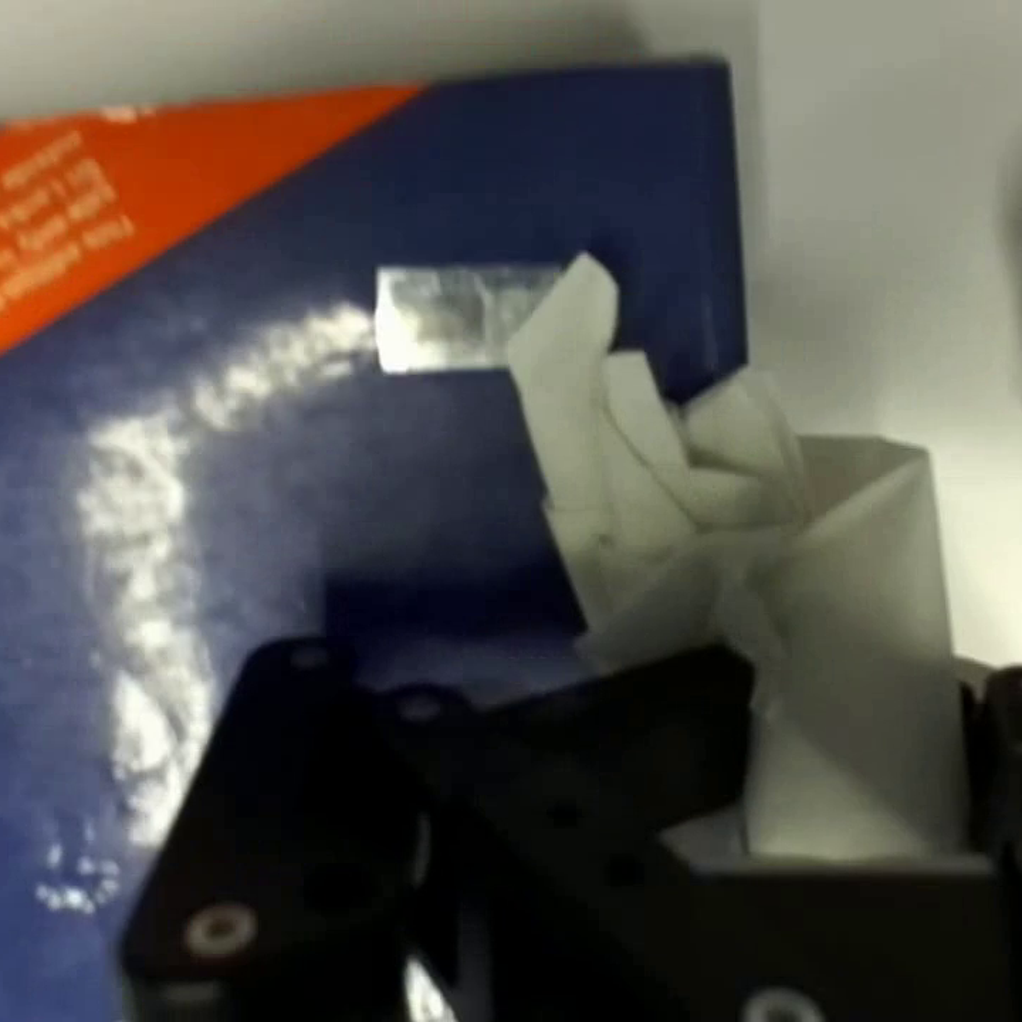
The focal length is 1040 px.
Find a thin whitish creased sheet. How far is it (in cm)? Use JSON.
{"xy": [744, 534], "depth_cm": 13.8}
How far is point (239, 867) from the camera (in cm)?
8.9
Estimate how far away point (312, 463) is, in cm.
14.7
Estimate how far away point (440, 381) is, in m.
0.144
